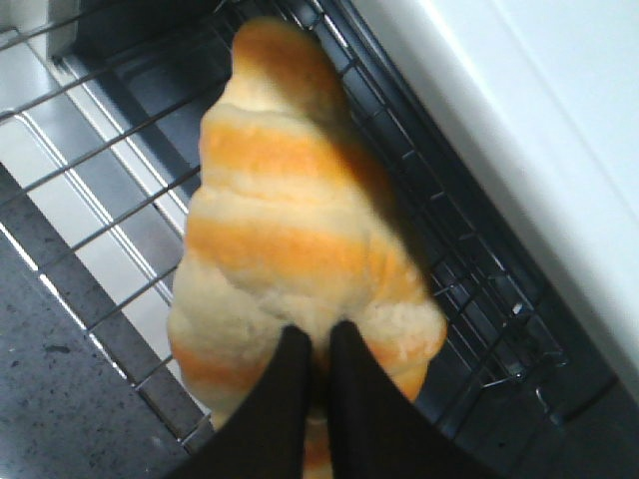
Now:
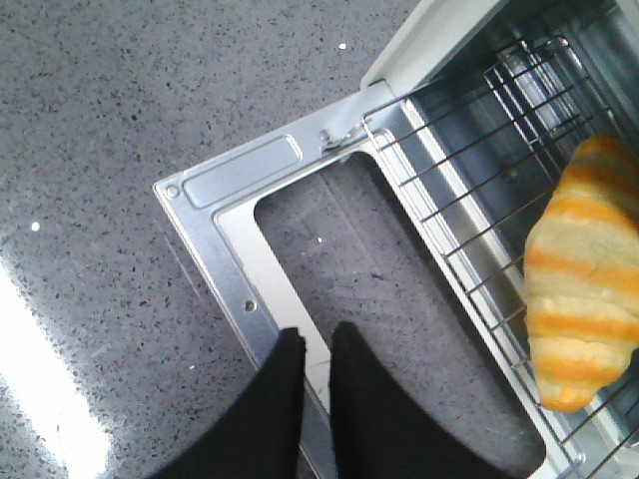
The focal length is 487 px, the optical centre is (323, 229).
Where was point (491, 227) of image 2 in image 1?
hidden
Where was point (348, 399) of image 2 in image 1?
on the gripper
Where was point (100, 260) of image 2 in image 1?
out of view
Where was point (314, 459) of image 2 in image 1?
out of view
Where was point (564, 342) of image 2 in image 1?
hidden
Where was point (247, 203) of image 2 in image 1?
out of view
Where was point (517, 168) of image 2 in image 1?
hidden
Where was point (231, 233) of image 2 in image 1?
out of view
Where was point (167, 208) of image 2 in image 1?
out of view
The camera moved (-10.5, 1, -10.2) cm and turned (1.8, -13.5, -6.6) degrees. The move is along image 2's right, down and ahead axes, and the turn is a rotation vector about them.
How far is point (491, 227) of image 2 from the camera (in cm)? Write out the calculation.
In image 1: hidden, so can't triangulate
Depth by eye ≈ 32.7 cm
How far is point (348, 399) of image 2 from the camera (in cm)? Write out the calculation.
In image 1: it moves with the camera, so can't triangulate
Depth by eye ≈ 9.7 cm
